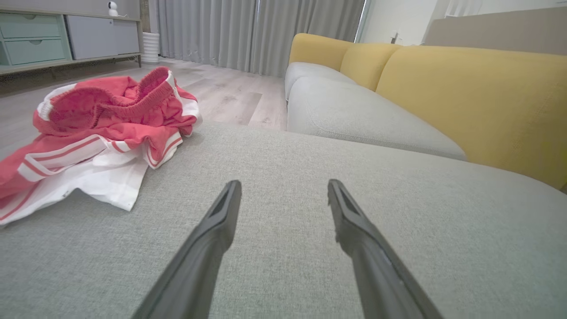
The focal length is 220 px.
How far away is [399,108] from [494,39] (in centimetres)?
63.4

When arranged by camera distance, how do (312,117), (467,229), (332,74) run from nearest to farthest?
(467,229) → (312,117) → (332,74)

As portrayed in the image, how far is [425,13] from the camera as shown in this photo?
1609 millimetres

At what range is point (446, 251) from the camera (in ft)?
0.734

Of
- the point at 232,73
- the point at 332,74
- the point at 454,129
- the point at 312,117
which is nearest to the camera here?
the point at 312,117

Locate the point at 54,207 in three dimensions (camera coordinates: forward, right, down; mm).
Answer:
(193, -217, 36)

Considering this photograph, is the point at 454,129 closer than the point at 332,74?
Yes

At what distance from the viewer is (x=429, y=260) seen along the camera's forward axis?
211 millimetres

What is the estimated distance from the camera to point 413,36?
5.697 feet

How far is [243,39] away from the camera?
10.855 ft

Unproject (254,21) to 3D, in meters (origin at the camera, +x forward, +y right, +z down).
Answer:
(3.189, -0.435, -2.216)

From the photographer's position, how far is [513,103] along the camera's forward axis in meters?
0.617

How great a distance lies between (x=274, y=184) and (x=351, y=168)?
0.453 feet

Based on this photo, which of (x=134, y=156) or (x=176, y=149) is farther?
(x=176, y=149)

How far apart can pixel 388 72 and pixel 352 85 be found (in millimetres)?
297

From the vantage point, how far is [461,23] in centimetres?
126.2

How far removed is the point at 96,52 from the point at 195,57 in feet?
5.965

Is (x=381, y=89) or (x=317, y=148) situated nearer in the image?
(x=317, y=148)

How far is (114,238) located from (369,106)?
35.94 inches

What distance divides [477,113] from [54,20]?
2.540m

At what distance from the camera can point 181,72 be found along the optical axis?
102.21 inches

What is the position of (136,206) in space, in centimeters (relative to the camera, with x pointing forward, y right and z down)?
(21.1, -14.6, 3.7)

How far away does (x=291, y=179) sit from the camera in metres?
0.286
